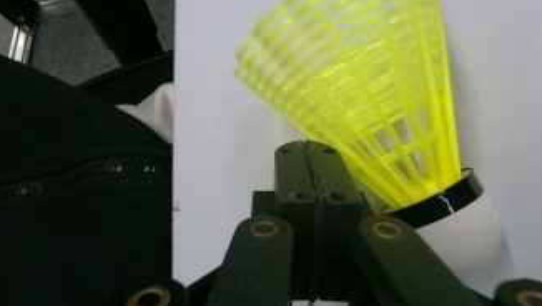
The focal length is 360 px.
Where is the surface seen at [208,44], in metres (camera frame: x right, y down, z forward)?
(-0.028, -0.049, 0.159)

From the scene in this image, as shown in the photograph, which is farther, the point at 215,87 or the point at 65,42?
the point at 65,42

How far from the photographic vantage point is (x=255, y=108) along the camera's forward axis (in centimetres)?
14.3

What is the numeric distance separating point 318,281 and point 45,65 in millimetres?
1286

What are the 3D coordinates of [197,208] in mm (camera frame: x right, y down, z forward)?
(-27, 21, 134)

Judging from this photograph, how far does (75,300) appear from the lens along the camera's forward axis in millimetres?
176

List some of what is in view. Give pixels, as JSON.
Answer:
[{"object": "shuttlecock", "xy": [368, 85]}]

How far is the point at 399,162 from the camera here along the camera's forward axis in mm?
94

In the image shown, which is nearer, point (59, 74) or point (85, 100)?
point (85, 100)

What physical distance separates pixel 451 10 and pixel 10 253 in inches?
9.32

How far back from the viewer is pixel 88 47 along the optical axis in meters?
1.092

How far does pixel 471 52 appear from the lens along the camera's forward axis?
0.429ft

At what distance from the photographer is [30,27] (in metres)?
1.167

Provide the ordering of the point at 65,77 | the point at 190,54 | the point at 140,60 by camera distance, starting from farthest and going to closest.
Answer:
1. the point at 65,77
2. the point at 140,60
3. the point at 190,54

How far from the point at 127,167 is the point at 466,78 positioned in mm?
163

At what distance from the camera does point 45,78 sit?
221 mm

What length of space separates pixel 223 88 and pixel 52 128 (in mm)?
121

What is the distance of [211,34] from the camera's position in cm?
16.0
